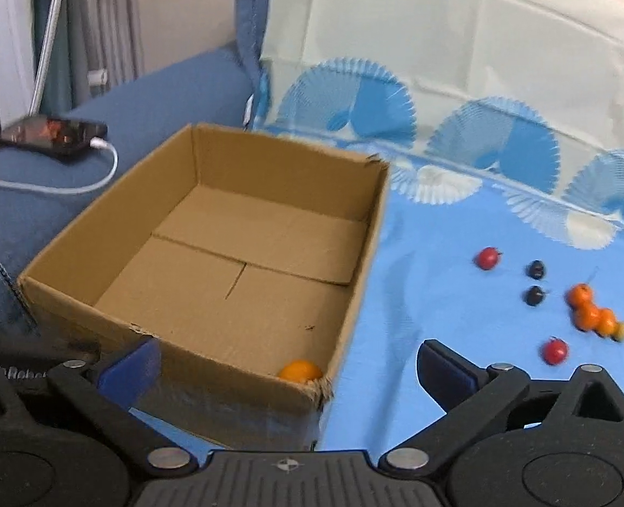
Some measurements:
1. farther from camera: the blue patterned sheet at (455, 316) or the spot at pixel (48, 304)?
The blue patterned sheet at (455, 316)
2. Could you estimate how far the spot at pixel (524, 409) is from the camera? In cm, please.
~8.0 centimeters
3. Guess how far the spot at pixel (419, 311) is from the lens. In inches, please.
~18.4 inches
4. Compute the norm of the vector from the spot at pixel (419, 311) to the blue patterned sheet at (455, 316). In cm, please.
~4.7 centimeters
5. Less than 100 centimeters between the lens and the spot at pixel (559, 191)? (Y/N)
Y
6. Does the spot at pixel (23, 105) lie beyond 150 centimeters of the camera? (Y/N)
N
